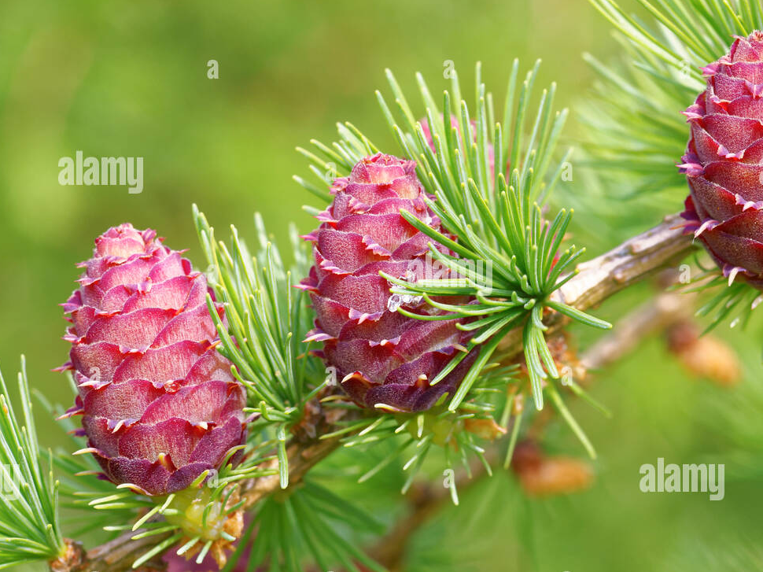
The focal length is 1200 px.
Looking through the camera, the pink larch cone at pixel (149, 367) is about 12 cm away.
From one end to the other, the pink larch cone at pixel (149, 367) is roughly 3 cm.
